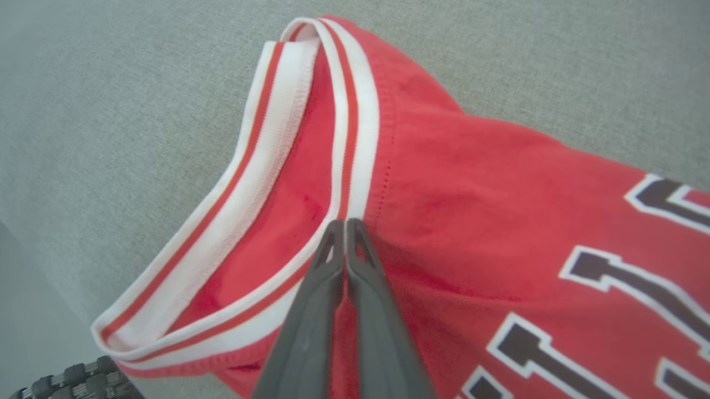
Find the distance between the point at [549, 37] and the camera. 14.1 centimetres
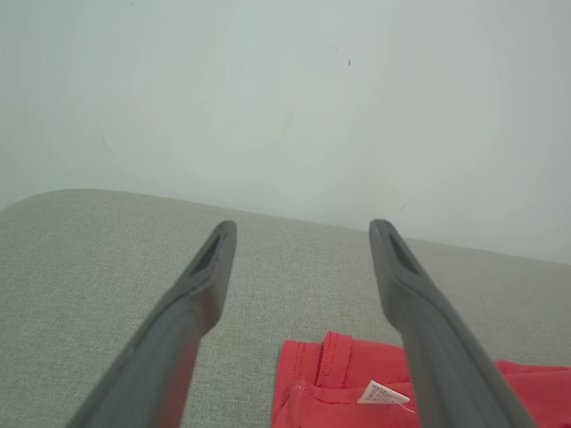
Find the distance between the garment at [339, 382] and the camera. 23.1 centimetres
